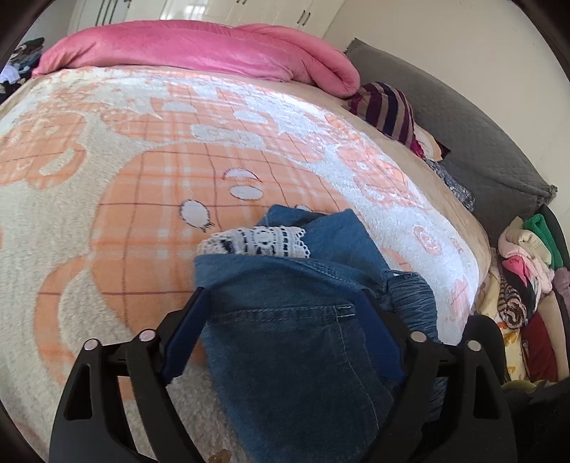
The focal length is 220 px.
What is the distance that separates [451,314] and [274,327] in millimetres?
282

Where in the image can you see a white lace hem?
(257, 240)

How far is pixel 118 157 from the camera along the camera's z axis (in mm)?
167

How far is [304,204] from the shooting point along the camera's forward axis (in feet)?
0.80

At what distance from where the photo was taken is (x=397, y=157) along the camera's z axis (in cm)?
65.1

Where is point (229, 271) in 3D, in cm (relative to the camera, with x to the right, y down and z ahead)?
(-3.2, 2.2, 12.6)

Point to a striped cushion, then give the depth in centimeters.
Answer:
(389, 110), 88.5 centimeters

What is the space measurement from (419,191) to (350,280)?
1.608 ft

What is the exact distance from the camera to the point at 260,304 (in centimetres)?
12.0

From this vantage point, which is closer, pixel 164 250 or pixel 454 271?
pixel 164 250

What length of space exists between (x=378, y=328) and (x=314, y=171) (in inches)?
10.23

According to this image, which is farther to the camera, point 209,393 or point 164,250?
point 164,250

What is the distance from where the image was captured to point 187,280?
13.3 centimetres

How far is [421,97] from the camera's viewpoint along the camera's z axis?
1100 millimetres

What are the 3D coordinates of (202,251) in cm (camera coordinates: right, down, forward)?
(-5.5, 1.2, 14.1)

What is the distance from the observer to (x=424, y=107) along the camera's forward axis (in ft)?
3.59

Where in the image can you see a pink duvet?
[199,49]

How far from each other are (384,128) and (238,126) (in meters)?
0.90

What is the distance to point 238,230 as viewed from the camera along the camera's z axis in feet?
0.51
